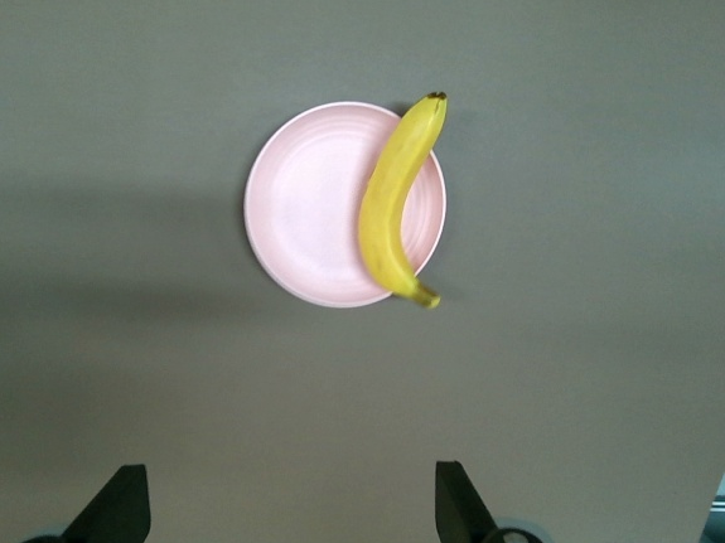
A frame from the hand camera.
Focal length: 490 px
what in-plane offset gets the end effector aligned with the pink plate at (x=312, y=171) in the wrist cam view
(A) 0.2 cm right / 14.2 cm up (B) 0.2 cm right / 14.2 cm down
Answer: A
If I want the fingers aimed exactly at the banana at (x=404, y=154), how do I shift them without going forward?
(A) 8.5 cm right / 15.2 cm down (B) 8.5 cm right / 15.2 cm up (C) 8.5 cm left / 15.2 cm up (D) 8.5 cm left / 15.2 cm down
Answer: B
What is the depth gap between the gripper fingertips and the banana, along the approach direction only?
(A) 55.8 cm (B) 29.1 cm (C) 205.2 cm (D) 107.0 cm
Answer: B
